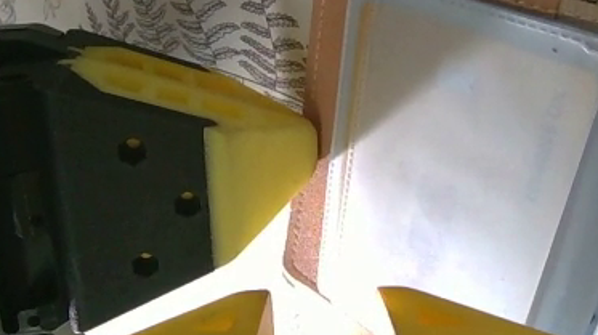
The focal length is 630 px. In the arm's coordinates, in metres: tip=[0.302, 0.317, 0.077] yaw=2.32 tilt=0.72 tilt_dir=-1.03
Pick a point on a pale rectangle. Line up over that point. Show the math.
Pale rectangle: at (464, 161)
Spot straight below the gripper: (484, 190)
Offset right in the image ≈ -0.005 m
Offset up in the image ≈ 0.006 m
Image right, in the arm's axes = (cos(yaw), sin(yaw)) = (cos(2.32), sin(2.32)) = (-0.681, 0.732)
Image up, in the arm's axes = (-sin(yaw), cos(yaw)) = (-0.732, -0.681)
Move = offset right × image right + offset up × image up = -0.005 × (-0.681, 0.732) + 0.006 × (-0.732, -0.681) = (-0.001, -0.008) m
New position = tip + move = (0.302, 0.317) + (-0.001, -0.008) = (0.301, 0.309) m
Length of the move = √((-0.001)² + (-0.008)²) = 0.008 m
Lined up to begin with (within 0.02 m)? 0.008 < 0.02, so yes
